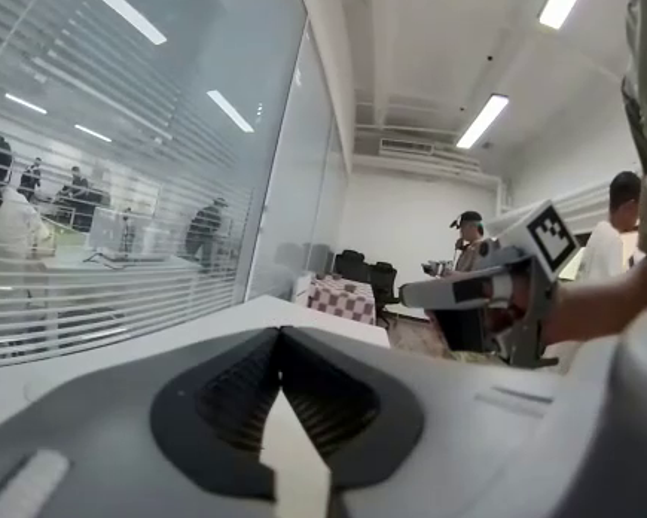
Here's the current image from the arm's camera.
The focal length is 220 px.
distance camera to point (213,85): 0.444 meters
3D dist point (207,256) to point (432,130): 4.176 meters
distance from point (290,49) to point (82,140): 1.091 meters
point (391,241) range from camera: 4.162 meters
